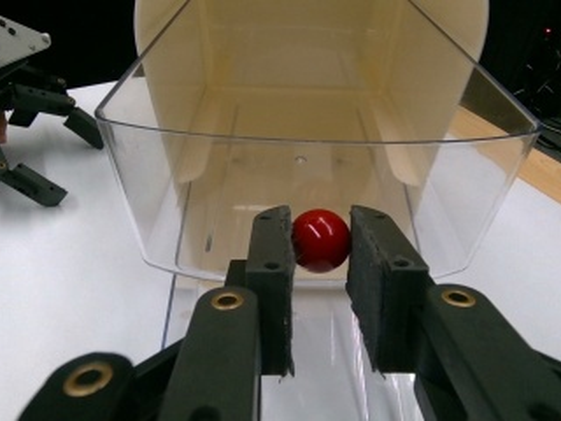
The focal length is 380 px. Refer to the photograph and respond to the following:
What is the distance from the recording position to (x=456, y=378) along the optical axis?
0.057 m

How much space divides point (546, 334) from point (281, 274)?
0.257 meters

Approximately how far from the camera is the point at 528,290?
272mm

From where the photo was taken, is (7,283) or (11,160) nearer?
(7,283)

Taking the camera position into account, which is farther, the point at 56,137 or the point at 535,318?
the point at 56,137

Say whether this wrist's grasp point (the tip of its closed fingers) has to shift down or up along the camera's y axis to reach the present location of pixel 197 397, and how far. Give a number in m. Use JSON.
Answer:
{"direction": "down", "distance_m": 0.018}

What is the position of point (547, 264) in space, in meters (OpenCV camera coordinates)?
(0.207, 0.042, 0.290)

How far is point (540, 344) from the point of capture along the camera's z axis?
0.241m

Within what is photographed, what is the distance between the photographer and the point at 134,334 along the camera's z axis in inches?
9.46

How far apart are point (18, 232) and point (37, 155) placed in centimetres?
10.6

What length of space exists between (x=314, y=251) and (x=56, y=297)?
230 millimetres

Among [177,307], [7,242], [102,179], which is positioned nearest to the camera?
[177,307]

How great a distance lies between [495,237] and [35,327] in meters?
0.341

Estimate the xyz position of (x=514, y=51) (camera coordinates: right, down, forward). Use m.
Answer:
(0.985, -0.668, 1.574)

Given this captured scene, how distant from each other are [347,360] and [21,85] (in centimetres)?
34.6

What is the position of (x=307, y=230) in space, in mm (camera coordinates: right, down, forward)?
(7, 5, 101)

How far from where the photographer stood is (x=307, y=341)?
0.783 ft

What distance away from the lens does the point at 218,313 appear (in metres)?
0.066

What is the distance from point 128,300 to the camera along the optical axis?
25.7 cm

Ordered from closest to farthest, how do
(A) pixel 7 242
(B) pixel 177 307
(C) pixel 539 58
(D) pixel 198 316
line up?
1. (D) pixel 198 316
2. (B) pixel 177 307
3. (A) pixel 7 242
4. (C) pixel 539 58

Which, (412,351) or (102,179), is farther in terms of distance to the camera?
(102,179)

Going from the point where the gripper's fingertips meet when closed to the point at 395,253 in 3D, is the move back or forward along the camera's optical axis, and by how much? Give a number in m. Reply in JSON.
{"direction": "back", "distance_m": 0.035}

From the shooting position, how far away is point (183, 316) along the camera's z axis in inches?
9.87

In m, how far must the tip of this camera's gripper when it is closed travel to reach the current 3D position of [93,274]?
0.219

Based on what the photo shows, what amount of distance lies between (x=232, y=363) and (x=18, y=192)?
35.8cm

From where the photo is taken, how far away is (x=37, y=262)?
0.279 meters

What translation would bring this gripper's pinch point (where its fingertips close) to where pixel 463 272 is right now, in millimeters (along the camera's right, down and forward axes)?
(126, 40, 169)
